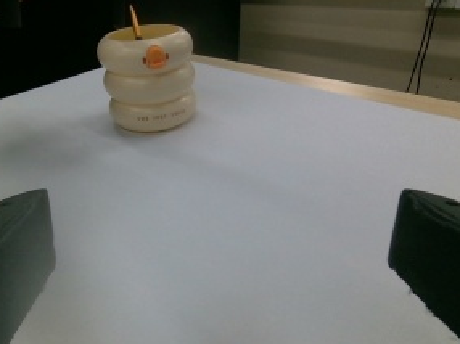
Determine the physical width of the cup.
9.7 cm.
